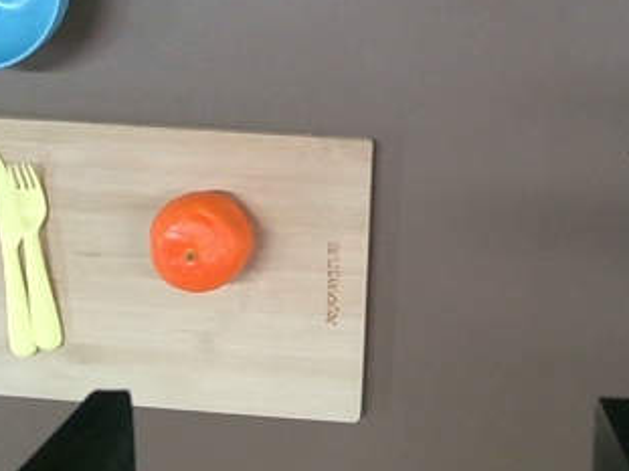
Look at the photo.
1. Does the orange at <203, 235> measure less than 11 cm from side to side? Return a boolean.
True
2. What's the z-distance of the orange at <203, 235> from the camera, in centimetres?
57.1 cm
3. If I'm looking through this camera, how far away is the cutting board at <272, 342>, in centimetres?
64.2 cm
